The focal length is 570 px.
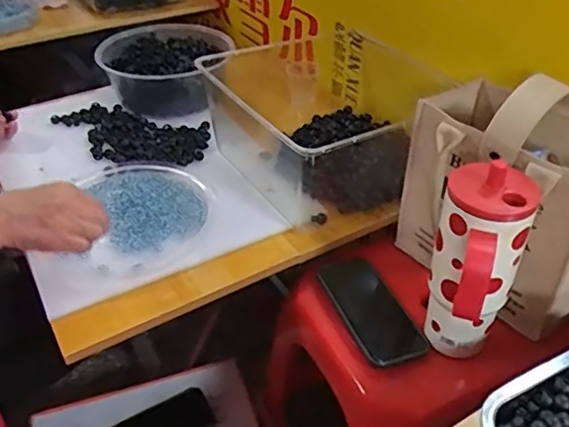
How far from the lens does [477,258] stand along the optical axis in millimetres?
517

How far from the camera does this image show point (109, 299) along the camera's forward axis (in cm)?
66.7

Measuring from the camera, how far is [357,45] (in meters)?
0.982

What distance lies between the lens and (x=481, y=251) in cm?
51.8

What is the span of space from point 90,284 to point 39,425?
32.2 cm

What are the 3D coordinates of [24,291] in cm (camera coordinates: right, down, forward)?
(-29.1, 8.7, 64.7)

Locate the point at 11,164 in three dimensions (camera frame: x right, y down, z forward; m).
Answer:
(-0.450, -0.080, 0.950)

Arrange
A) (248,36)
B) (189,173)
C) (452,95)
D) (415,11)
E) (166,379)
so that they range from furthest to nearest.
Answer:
(248,36) → (415,11) → (166,379) → (189,173) → (452,95)

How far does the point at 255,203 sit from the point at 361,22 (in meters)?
0.549

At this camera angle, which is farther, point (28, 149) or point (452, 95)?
point (28, 149)

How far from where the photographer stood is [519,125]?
0.584 m

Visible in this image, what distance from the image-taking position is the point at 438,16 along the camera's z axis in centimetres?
120.7

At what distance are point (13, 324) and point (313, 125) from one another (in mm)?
522

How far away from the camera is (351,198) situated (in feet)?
2.609

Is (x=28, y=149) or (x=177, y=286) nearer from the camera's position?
(x=177, y=286)

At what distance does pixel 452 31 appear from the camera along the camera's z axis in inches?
48.45

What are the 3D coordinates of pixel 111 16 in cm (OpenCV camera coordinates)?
(-35.6, -40.5, 118.3)

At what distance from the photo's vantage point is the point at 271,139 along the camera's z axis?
0.880m

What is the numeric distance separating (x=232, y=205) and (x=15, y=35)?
641mm

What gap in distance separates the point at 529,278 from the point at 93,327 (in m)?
0.484

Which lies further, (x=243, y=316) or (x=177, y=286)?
(x=243, y=316)

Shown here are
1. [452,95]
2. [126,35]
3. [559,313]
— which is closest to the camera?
[559,313]

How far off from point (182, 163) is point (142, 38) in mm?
323
